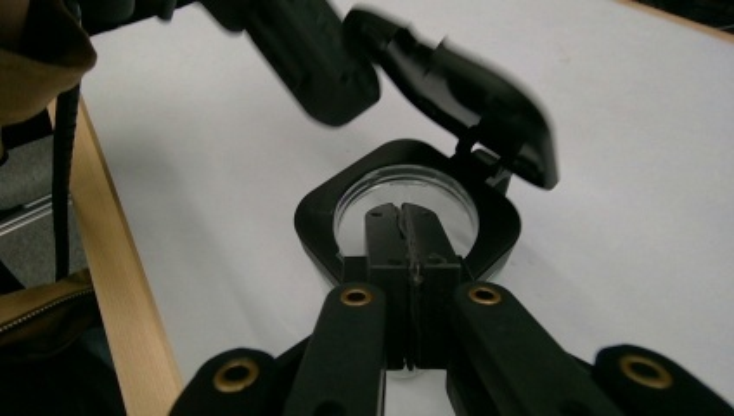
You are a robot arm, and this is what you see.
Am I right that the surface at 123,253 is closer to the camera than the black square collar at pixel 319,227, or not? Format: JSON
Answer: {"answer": false}
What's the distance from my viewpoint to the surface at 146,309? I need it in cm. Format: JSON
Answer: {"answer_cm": 22.0}
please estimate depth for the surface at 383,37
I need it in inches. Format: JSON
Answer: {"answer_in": 5.2}
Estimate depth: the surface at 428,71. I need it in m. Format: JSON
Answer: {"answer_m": 0.135}
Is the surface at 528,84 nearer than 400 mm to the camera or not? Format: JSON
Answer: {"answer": true}
